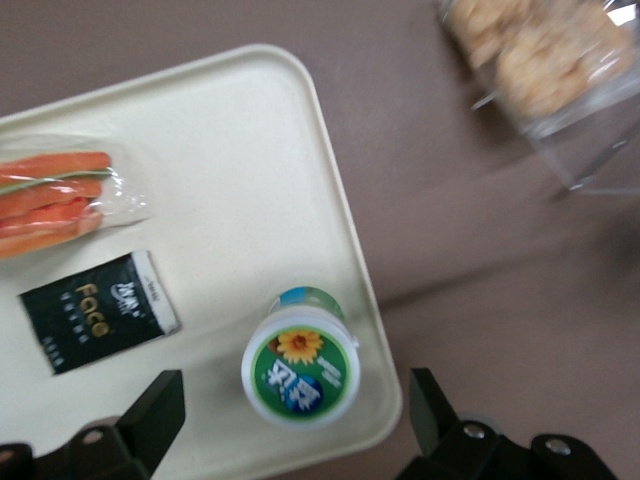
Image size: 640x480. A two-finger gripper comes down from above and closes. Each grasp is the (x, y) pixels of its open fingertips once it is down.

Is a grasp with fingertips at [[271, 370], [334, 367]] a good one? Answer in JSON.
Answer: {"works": false, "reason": "too_narrow"}

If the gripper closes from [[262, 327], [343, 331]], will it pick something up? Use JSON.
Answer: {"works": false, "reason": "too_narrow"}

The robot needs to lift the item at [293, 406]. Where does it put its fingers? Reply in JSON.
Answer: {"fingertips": [[231, 347], [372, 357]]}

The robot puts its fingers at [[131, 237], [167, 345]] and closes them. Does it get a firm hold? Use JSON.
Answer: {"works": true}

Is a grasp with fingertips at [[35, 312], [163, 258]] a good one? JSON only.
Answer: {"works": true}

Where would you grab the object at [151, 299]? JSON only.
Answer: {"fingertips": [[98, 373], [142, 243]]}

